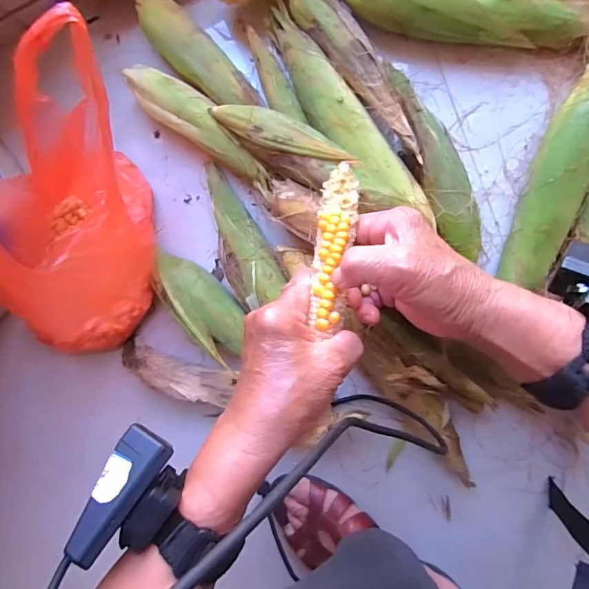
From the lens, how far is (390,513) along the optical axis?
0.473 metres

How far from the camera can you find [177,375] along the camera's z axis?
1.463 ft

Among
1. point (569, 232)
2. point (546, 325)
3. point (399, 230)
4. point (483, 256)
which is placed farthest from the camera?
point (483, 256)

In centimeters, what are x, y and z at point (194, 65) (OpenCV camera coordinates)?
(-9.7, -22.3, 41.4)

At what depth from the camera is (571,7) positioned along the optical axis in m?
0.381

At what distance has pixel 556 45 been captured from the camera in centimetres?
39.1

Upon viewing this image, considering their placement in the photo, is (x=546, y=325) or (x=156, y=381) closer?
(x=546, y=325)

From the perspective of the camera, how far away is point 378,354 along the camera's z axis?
40.6 cm

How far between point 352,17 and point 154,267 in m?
0.308

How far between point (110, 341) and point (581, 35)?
0.547 metres

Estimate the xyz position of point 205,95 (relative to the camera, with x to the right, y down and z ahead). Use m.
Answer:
(-0.090, -0.201, 0.430)

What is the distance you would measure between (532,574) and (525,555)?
0.021 metres

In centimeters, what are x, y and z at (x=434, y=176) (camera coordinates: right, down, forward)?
(13.2, -11.2, 40.1)

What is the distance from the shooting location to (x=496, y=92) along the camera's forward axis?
0.426 metres

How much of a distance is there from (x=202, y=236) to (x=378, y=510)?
0.363m

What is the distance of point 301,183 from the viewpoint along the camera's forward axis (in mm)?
395

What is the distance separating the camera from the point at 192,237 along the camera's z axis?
18.78 inches

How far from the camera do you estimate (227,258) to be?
0.429 meters

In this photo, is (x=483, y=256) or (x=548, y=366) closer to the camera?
(x=548, y=366)

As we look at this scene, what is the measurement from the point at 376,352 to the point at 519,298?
0.173 m

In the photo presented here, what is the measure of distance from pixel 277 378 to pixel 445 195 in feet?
0.835

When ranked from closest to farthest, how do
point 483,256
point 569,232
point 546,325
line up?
point 546,325 < point 569,232 < point 483,256
